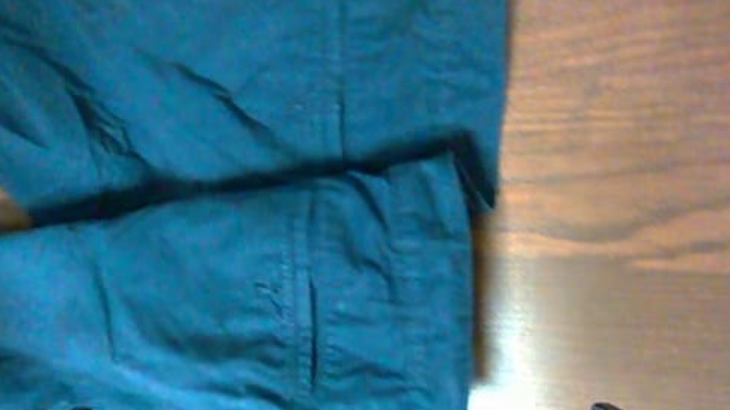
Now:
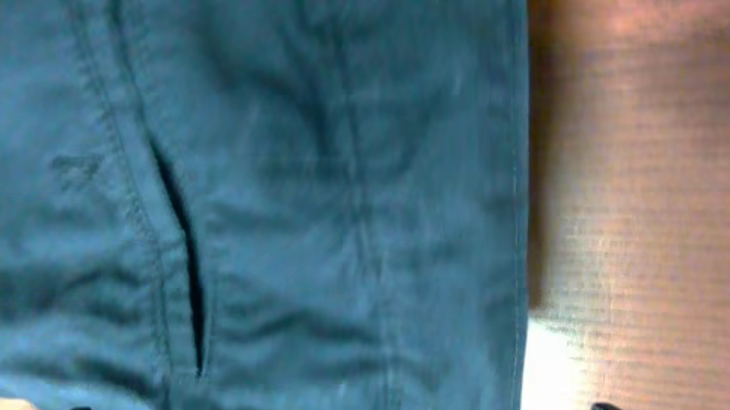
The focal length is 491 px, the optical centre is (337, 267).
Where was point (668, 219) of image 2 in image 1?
[541, 336]
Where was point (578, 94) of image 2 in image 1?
[497, 277]
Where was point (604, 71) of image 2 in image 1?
[507, 268]
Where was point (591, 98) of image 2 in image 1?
[503, 279]
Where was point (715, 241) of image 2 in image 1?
[562, 348]
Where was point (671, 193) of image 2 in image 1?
[540, 324]
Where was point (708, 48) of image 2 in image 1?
[547, 264]
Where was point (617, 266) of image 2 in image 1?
[520, 358]
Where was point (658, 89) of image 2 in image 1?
[530, 278]
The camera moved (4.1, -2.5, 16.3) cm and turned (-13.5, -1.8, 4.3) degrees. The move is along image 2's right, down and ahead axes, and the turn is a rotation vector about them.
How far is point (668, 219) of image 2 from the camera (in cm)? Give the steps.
Same point in image 1: (541, 336)
Lens distortion: small
Corrected for the turn = (541, 336) rotated by (13.5, 1.8, -4.3) degrees = (559, 204)
Shift in x = 559 − 668 = -109 px
Pixels from centre = 559 − 337 = 222 px
Depth = (focal length × move right − pixels from centre × move ahead) / shift = (491 × 4.1 − 222 × 16.3) / (-109) = (2013.1 − 3618.6) / (-109) = -1605.5 / (-109) = 14.7 cm
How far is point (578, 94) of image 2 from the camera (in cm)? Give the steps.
Same point in image 1: (497, 277)
Lens distortion: small
Corrected for the turn = (497, 277) rotated by (13.5, 1.8, -4.3) degrees = (515, 146)
Shift in x = 515 − 578 = -63 px
Pixels from centre = 515 − 337 = 178 px
Depth = (focal length × move right − pixels from centre × move ahead) / shift = (491 × 4.1 − 178 × 16.3) / (-63) = (2013.1 − 2901.4) / (-63) = -888.3 / (-63) = 14.1 cm
